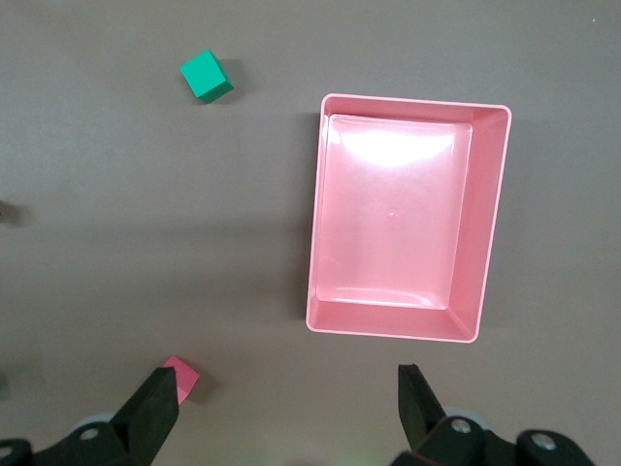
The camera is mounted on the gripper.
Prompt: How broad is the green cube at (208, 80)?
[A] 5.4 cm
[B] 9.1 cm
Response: [A] 5.4 cm

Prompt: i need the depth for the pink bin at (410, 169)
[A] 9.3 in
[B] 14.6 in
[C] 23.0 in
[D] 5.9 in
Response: [C] 23.0 in

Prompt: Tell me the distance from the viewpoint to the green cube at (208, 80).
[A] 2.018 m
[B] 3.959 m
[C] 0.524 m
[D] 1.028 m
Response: [C] 0.524 m

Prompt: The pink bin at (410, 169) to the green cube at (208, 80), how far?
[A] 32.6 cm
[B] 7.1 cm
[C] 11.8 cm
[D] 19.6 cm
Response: [A] 32.6 cm

